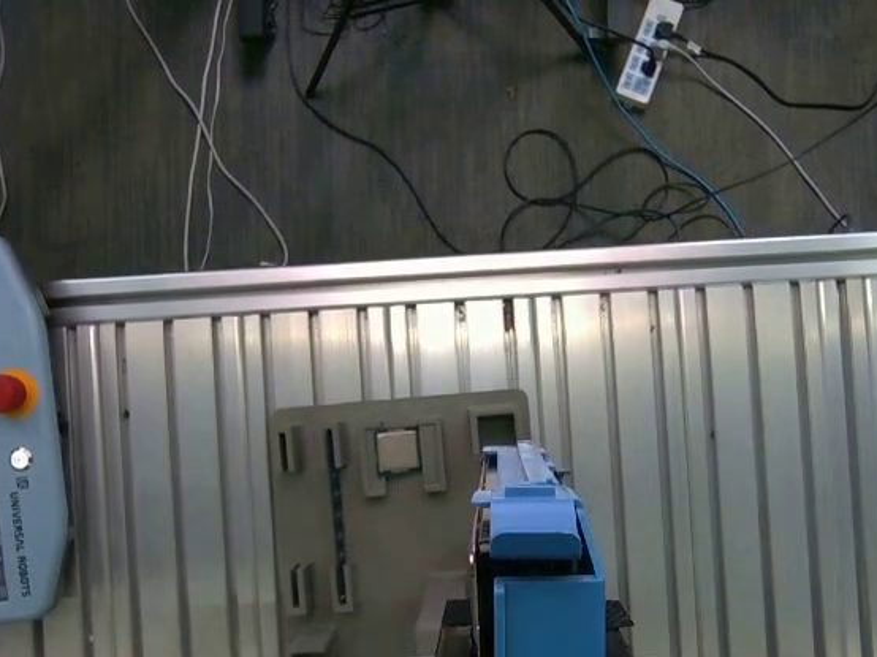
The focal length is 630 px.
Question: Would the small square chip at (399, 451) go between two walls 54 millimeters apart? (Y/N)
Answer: Y

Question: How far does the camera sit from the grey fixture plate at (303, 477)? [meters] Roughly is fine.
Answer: 0.50

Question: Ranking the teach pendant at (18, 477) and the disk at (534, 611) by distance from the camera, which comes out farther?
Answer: teach pendant

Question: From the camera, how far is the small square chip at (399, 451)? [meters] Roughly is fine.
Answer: 0.50

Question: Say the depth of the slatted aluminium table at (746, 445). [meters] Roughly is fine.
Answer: 0.52

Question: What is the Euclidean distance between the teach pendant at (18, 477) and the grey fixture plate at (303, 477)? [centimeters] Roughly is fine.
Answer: 21

